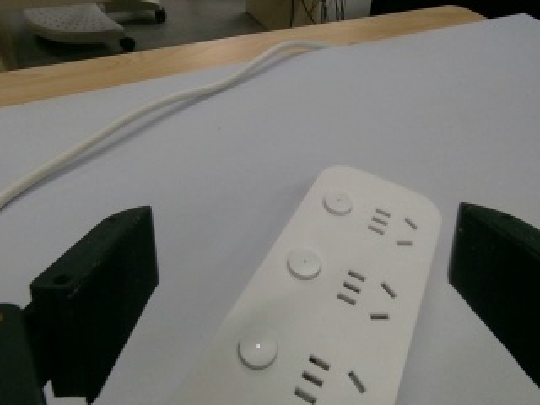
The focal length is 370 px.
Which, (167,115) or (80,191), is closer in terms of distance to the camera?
(80,191)

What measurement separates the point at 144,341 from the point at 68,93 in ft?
0.81

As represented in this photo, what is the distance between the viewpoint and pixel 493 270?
85mm

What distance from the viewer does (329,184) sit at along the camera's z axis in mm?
195

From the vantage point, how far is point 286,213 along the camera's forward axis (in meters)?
0.22

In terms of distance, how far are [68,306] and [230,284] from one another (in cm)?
12.5

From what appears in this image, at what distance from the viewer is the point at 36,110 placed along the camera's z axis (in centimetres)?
26.5

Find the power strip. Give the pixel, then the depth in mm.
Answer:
(328, 287), 154 mm

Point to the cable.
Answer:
(98, 139)

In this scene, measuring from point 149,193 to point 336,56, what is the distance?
0.24 m

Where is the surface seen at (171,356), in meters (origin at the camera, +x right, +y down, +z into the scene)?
(-0.043, 0.068, 0.159)

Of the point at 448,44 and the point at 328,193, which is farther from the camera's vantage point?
the point at 448,44

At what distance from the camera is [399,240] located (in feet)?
0.57

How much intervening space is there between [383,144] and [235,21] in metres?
1.79

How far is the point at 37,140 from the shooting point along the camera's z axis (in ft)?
0.80

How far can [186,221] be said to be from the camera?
209 millimetres

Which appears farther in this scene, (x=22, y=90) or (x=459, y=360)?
(x=22, y=90)

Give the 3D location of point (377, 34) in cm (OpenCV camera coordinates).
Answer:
(12.5, -19.7, 42.9)

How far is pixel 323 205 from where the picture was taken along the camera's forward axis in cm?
18.5
